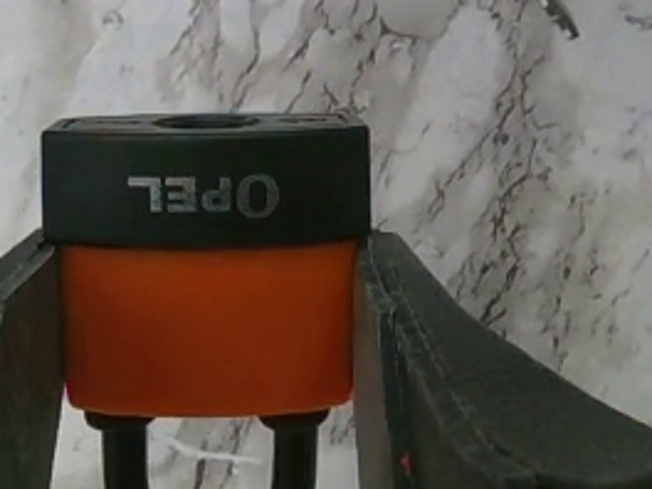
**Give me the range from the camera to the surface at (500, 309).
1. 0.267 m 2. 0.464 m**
1

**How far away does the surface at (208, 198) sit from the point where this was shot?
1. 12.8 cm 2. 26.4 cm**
1

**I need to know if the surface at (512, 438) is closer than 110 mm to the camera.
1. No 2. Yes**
2

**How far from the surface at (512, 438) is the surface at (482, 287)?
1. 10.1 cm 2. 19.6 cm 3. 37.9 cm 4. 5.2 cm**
2

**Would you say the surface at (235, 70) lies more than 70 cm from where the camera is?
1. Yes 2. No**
2

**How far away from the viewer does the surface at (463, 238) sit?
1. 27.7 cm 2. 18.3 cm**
1

